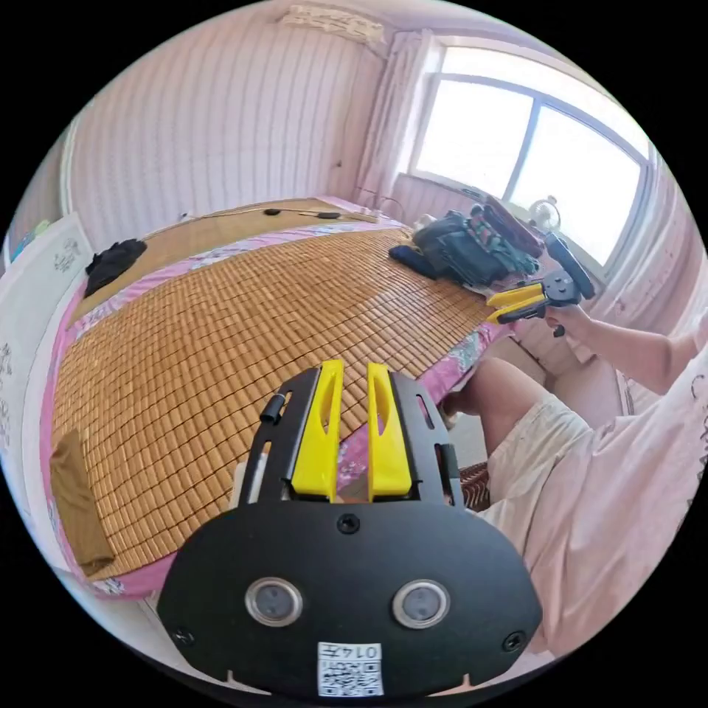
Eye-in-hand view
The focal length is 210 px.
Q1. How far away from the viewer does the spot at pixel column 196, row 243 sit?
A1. ~77.2cm

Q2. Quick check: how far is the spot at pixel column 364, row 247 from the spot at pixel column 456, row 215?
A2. ~45.9cm

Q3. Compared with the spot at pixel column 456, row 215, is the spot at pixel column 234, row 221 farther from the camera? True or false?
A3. true

